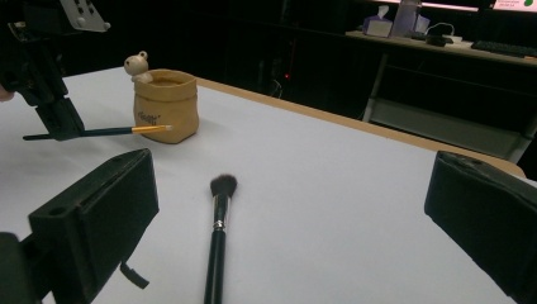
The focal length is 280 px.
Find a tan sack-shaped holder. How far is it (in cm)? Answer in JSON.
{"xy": [166, 96], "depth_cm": 32.3}
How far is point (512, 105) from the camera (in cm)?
131.0
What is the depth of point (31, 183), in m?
0.268
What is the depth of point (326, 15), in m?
1.544
